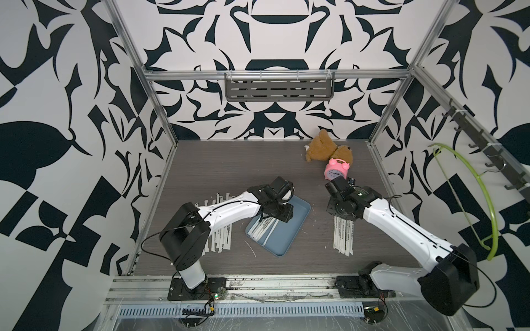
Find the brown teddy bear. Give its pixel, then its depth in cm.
(322, 147), 107.6 cm
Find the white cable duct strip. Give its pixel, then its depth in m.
(343, 308), 0.721 m
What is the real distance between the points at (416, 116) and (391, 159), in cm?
28.1
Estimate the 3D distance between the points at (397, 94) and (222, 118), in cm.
89.4
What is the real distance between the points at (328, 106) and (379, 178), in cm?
46.0
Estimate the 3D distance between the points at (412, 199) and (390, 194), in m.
0.097
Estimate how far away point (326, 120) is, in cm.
117.3
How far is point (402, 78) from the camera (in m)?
0.964
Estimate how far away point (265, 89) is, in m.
0.957
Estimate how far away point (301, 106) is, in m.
1.107
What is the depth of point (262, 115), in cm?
114.8
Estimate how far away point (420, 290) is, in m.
0.485
